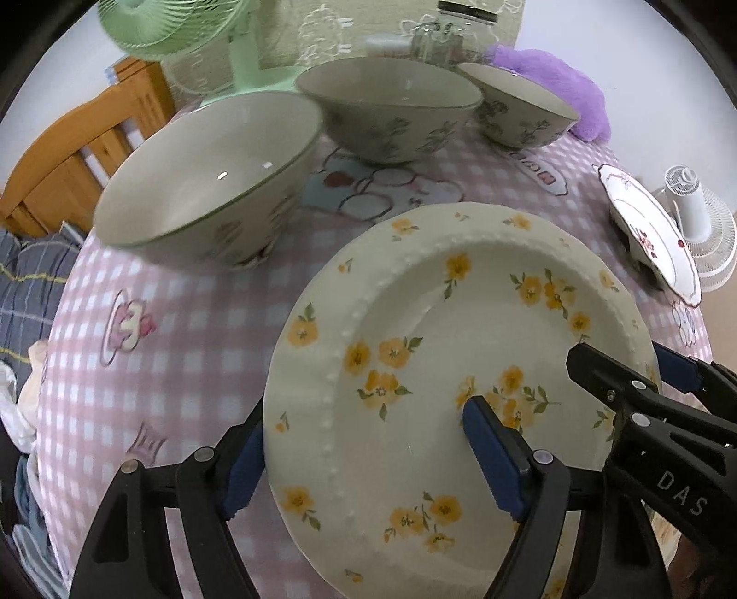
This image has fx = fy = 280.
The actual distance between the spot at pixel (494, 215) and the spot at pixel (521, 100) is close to 12.8 centimetres.
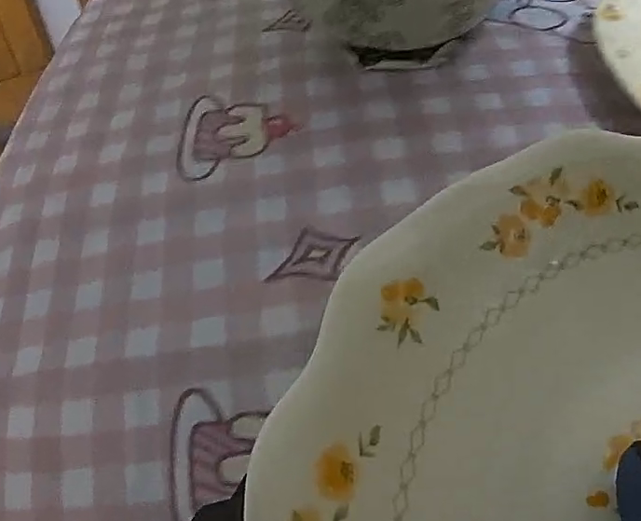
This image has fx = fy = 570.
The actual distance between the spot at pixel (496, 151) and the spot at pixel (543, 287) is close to 11.1 centimetres.
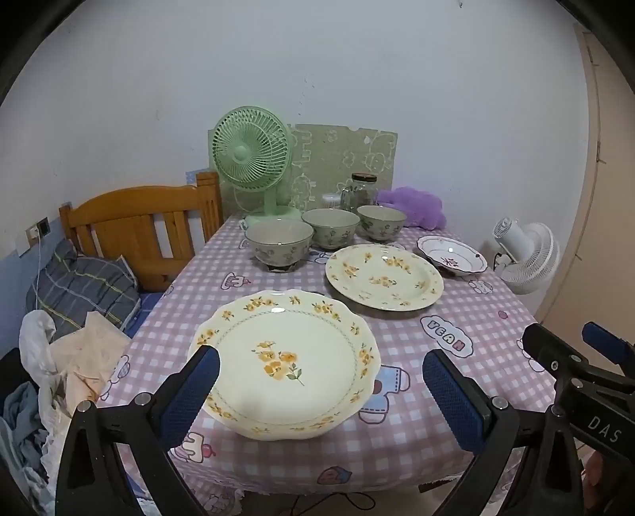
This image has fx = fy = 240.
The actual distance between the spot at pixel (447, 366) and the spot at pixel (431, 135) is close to 79.5 centimetres.
